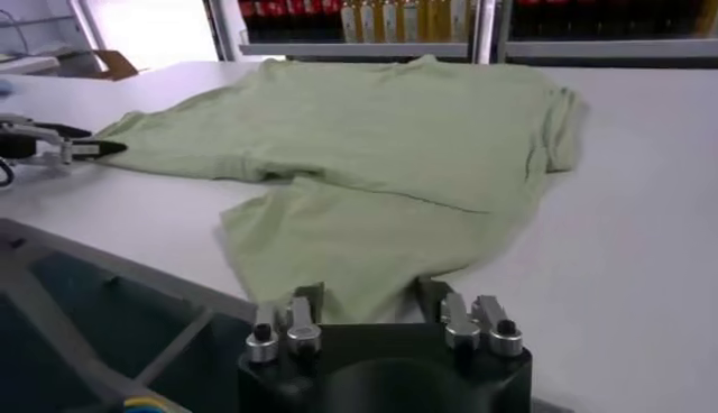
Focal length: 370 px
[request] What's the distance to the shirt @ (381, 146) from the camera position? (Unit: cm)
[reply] 41.3 cm.
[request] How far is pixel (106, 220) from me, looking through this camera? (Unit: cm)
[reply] 33.2 cm.
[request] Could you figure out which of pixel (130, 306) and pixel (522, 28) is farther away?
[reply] Pixel (130, 306).
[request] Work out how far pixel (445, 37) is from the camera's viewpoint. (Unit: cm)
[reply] 113.1 cm.
